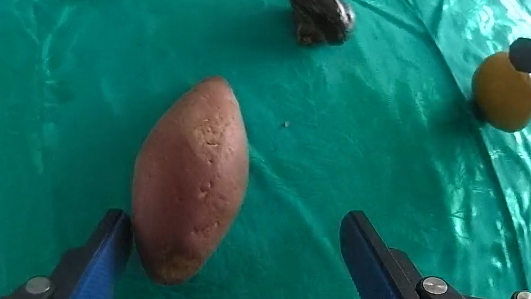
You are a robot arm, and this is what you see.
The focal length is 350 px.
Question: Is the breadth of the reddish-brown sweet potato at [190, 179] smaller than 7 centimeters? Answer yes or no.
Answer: yes

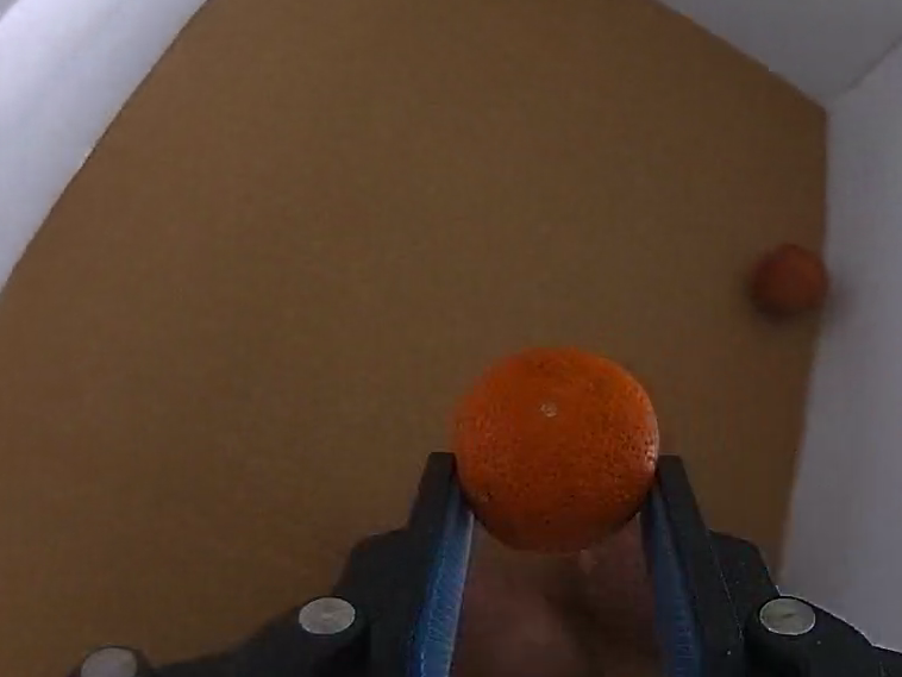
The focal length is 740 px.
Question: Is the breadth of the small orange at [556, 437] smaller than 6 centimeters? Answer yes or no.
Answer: yes

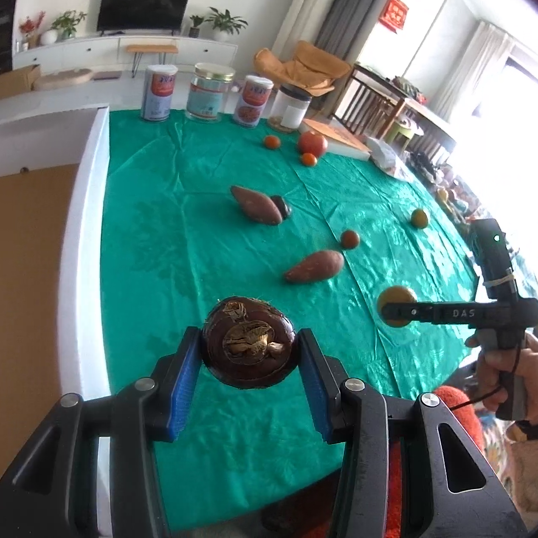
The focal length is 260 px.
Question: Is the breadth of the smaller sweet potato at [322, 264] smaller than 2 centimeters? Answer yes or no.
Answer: no

